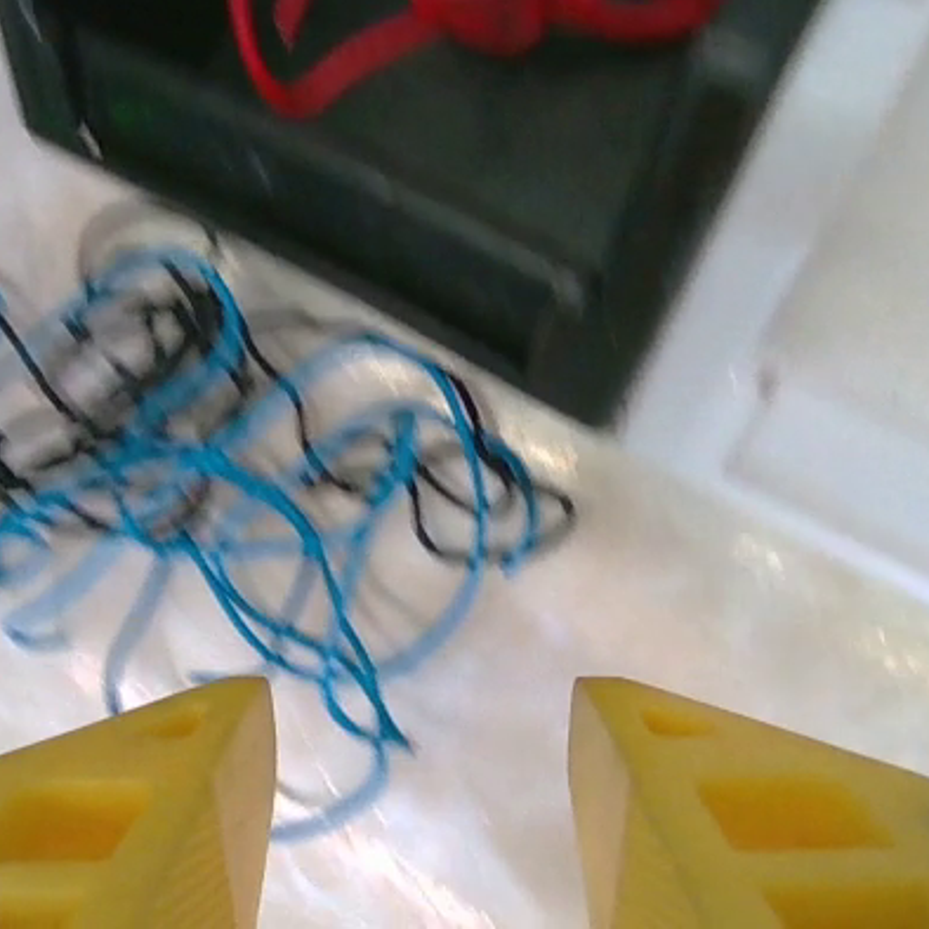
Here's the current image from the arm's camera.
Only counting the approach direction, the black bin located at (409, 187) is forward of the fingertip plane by 6.8 cm.
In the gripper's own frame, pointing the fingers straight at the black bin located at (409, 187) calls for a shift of 0.2 cm to the left and 3.7 cm up.
